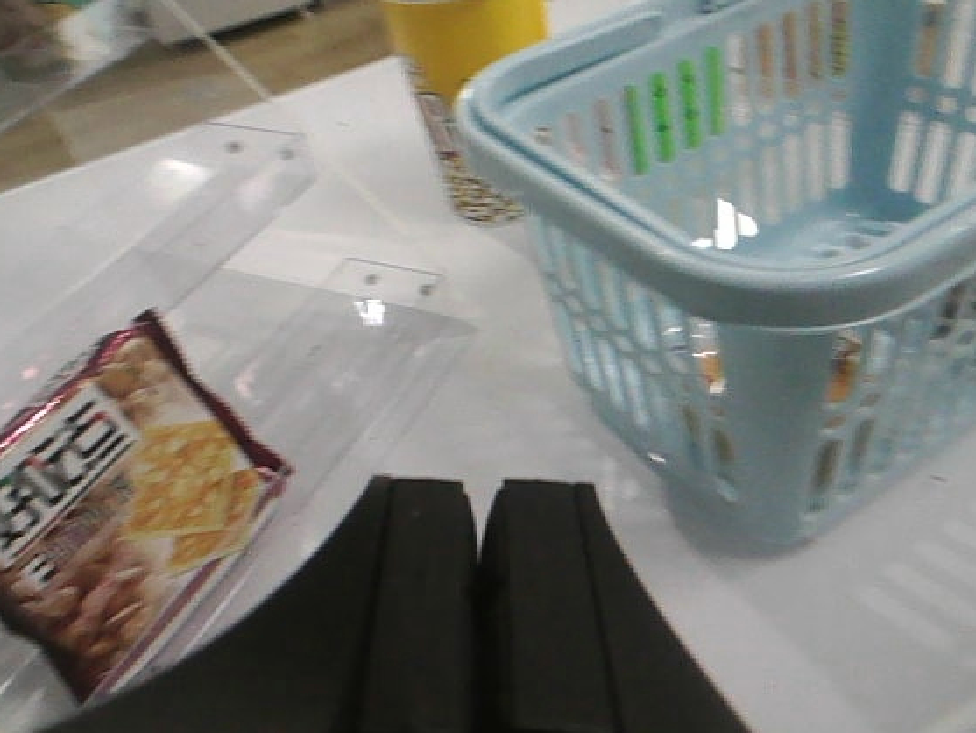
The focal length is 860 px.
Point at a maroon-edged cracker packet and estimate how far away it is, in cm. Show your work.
Pixel: (118, 495)
Opposite edges: (19, 411), (193, 603)
Span in the image = sqrt((193 - 19)^2 + (603 - 411)^2) = 259 px
Real span ≈ 12.3 cm
Distance from the camera = focal length * real span / span in the image = 860 * 12.3 / 259 = 40.8 cm
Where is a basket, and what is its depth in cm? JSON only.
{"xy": [775, 170], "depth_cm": 52.8}
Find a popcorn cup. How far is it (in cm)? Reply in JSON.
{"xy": [456, 18], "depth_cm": 54.1}
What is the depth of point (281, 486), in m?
0.475
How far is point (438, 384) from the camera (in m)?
0.536
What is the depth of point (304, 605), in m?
0.083
